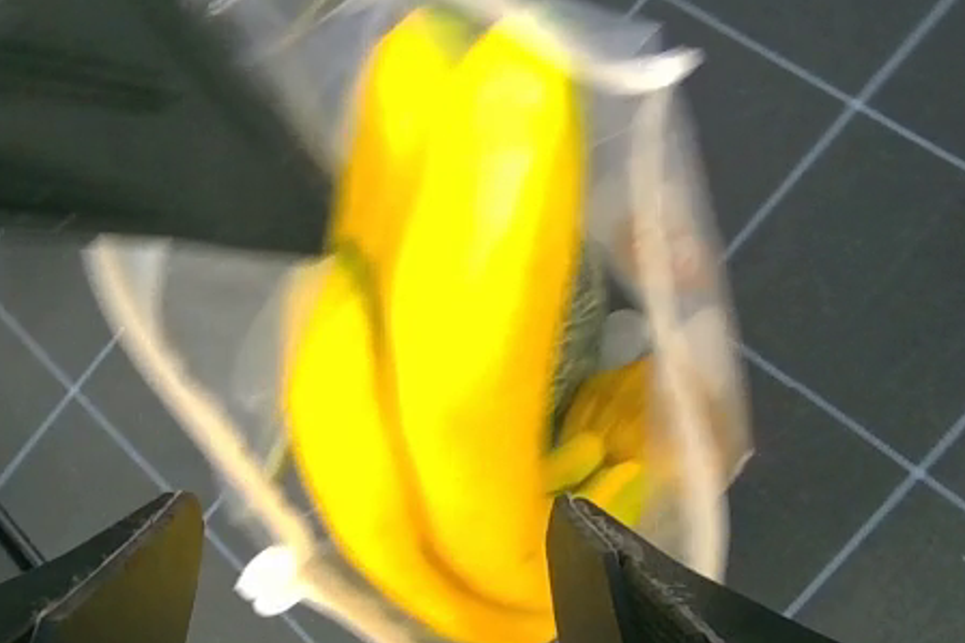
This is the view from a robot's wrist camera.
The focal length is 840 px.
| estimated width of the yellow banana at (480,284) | 3.5 centimetres. |
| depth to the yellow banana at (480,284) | 15.7 centimetres. |
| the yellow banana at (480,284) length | 11.2 centimetres. |
